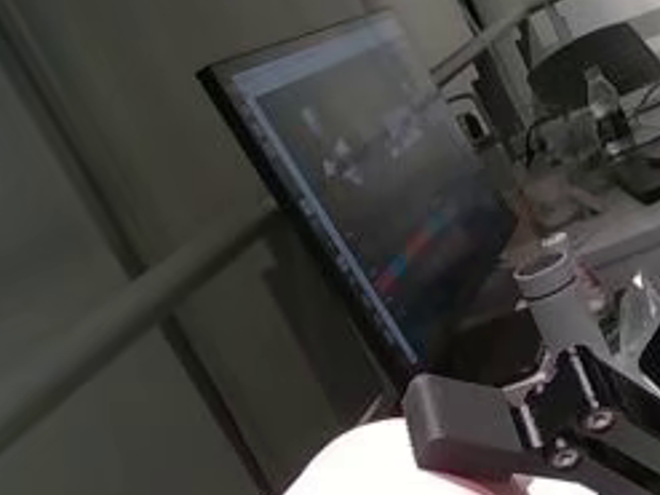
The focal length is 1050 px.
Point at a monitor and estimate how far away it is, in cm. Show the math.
Position in the image: (372, 180)
Opposite edges: (286, 40), (471, 302)
Size in pixels = √((471 − 286)² + (302 − 40)²) = 321 px
Physical size ≈ 37.2 cm
Depth = focal length × physical size ÷ size in pixels = 1050 × 37.2 ÷ 321 = 121.7 cm
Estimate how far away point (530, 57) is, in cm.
323.6
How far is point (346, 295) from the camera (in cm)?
101.6
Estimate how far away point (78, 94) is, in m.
1.408
